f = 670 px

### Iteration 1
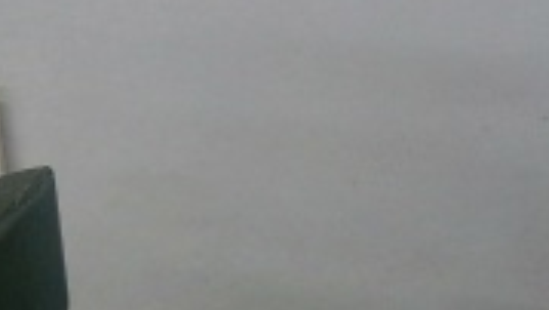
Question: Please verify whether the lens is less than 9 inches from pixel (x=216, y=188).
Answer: Yes


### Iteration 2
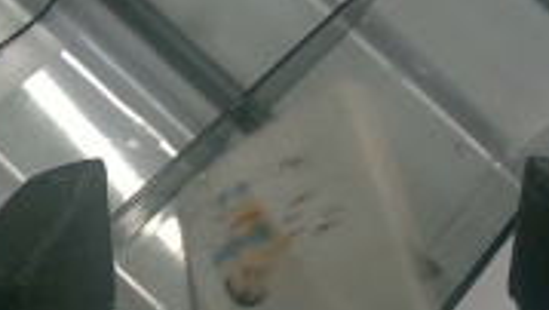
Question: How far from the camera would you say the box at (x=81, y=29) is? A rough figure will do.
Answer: Around 7 inches

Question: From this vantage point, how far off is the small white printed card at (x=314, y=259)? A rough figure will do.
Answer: Around 5 inches


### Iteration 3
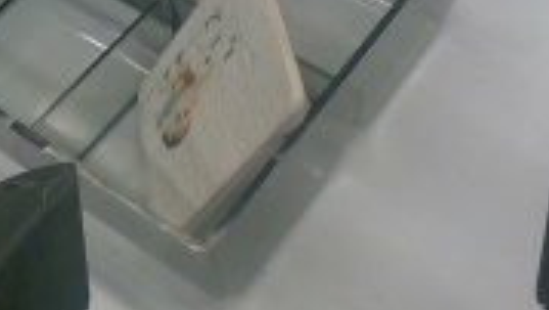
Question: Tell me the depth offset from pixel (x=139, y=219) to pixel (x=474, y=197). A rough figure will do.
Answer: Around 2 inches

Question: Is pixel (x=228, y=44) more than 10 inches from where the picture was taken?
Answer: No

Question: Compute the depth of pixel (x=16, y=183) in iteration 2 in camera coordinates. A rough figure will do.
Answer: Around 6 inches

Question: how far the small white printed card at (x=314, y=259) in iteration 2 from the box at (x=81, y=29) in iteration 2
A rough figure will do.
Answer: Around 4 inches

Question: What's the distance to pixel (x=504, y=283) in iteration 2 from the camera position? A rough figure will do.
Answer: Around 7 inches

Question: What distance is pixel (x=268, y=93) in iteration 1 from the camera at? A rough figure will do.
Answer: Around 6 inches

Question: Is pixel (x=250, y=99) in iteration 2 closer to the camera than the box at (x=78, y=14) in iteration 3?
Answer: Yes

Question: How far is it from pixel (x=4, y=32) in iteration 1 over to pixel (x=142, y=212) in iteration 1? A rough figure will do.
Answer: Around 3 inches

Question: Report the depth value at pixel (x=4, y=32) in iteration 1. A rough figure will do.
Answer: Around 7 inches

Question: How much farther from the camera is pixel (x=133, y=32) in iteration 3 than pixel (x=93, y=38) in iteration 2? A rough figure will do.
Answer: 1 inch

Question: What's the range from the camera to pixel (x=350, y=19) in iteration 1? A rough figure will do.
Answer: Around 6 inches

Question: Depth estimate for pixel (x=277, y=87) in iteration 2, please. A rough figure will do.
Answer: Around 7 inches

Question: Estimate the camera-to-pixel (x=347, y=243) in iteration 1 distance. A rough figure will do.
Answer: Around 5 inches

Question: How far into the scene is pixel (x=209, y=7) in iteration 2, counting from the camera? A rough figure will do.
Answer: Around 7 inches

